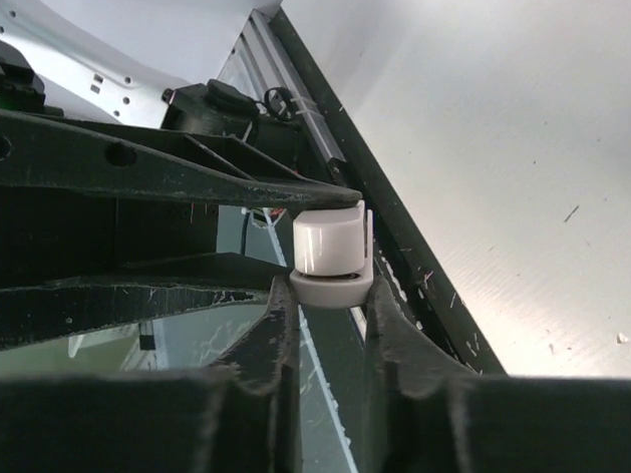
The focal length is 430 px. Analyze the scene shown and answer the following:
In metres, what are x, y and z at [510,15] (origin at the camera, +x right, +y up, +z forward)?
(0.146, 0.166, 0.312)

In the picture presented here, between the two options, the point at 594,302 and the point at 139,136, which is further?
the point at 594,302

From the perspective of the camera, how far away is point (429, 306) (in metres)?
0.337

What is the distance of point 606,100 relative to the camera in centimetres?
24.8

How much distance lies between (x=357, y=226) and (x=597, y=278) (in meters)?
0.186

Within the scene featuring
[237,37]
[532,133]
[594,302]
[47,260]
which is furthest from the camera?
[237,37]

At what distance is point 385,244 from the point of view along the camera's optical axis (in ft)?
1.247

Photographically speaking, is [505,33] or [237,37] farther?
[237,37]

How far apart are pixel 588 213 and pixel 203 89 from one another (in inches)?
13.78

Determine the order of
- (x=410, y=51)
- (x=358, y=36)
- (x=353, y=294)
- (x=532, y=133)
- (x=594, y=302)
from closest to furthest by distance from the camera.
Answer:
(x=353, y=294) → (x=594, y=302) → (x=532, y=133) → (x=410, y=51) → (x=358, y=36)

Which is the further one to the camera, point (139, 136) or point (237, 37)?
point (237, 37)

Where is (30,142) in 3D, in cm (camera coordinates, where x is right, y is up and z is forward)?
(-8.3, 2.7, 13.1)

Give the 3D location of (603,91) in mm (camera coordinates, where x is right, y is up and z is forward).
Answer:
(176, 88, 250)

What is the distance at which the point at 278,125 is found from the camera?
18.36 inches

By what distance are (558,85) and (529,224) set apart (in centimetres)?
9.4

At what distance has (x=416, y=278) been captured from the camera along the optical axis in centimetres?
35.0

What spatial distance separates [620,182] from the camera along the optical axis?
23.5 cm

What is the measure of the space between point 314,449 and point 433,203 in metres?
0.252

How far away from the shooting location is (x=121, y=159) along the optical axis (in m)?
0.143

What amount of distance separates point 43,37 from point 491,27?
0.387 metres

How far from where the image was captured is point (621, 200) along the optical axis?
23.3cm

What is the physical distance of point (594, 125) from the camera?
0.252 meters

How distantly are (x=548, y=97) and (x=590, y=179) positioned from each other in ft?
0.219
